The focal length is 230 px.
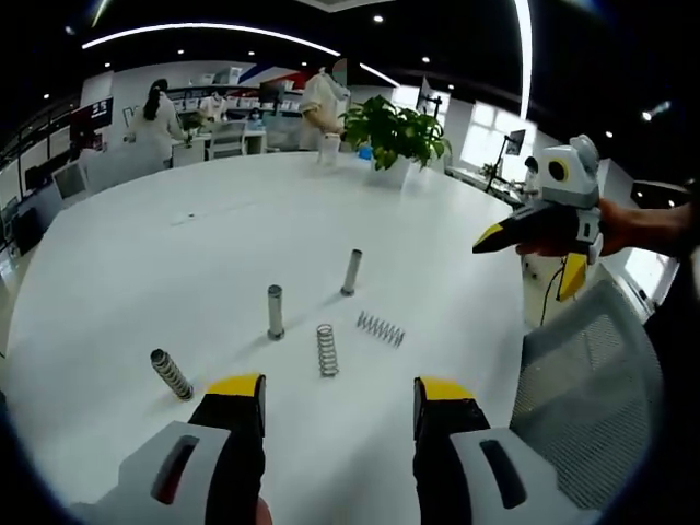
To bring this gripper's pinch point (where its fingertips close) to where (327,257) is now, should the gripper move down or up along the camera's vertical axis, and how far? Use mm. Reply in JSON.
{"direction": "up", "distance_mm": 80}

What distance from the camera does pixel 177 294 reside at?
0.22 meters

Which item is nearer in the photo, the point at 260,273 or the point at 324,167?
the point at 260,273

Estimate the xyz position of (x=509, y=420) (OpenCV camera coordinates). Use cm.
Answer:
(17.1, 15.4, 15.8)

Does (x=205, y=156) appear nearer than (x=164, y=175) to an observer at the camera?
No

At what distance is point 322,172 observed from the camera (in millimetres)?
805

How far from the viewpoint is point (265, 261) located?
11.98 inches

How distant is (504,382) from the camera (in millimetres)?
198

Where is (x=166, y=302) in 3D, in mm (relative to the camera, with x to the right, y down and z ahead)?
(-206, 35, 207)

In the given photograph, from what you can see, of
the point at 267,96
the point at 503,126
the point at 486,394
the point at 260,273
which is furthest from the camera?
the point at 503,126

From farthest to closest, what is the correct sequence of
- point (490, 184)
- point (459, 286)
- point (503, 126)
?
point (503, 126) → point (490, 184) → point (459, 286)

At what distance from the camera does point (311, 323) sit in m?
0.23

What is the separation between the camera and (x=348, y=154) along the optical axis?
1.38 meters

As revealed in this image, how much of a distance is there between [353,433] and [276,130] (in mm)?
2661

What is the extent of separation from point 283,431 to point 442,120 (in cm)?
608.9

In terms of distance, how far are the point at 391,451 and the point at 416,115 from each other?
840 millimetres

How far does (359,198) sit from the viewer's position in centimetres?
59.8

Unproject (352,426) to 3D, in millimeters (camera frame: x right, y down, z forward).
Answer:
(6, 120, 153)

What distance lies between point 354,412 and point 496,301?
0.30 m

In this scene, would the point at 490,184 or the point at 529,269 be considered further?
the point at 529,269

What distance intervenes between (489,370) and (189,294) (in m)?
0.36

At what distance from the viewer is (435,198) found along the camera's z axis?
2.652 feet

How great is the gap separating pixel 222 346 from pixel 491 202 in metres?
1.48

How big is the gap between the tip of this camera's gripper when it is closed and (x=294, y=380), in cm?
8.4

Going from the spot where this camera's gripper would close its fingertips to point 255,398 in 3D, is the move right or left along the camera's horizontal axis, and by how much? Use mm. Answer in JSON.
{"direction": "left", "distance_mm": 41}

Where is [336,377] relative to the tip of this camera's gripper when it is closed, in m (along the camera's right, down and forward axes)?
(-0.011, 0.034, 0.072)

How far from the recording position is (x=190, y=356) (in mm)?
168
